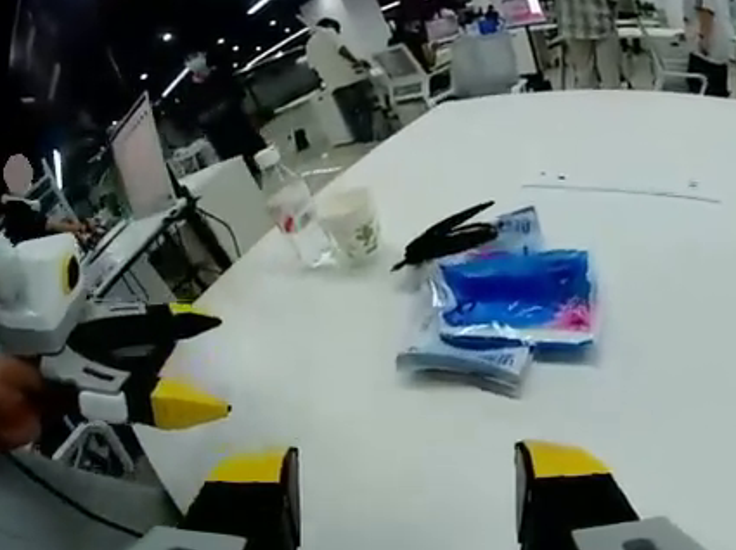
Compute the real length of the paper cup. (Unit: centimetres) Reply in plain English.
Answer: Approximately 9.1 cm.
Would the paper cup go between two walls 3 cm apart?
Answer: No.
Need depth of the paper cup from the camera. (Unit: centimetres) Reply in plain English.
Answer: I'd estimate 41.7 cm.
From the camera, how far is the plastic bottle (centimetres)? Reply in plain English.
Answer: I'd say 44.0 cm.
